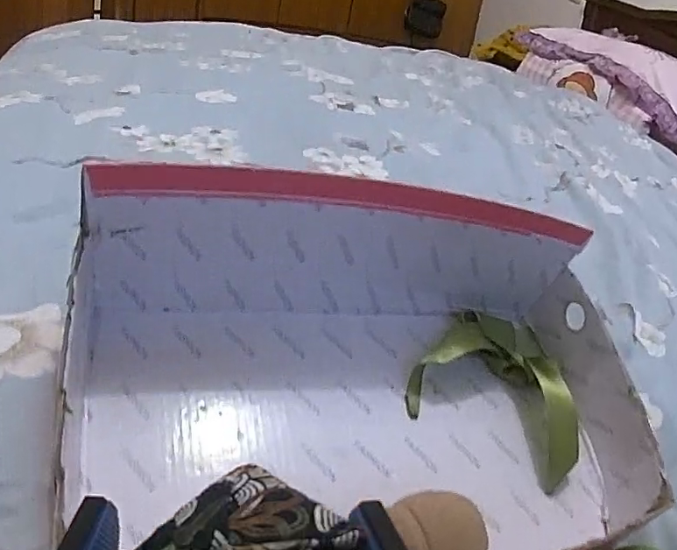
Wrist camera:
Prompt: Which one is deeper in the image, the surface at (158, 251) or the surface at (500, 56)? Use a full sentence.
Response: Depth comparison of the surface at (500, 56) and the surface at (158, 251): the farther is the surface at (500, 56).

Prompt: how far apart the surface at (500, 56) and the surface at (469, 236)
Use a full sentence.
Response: The surface at (500, 56) and the surface at (469, 236) are 227.4 cm apart.

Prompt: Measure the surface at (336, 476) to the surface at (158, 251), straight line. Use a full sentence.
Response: A string stretched from the surface at (336, 476) to the surface at (158, 251) would measure 13.5 cm.

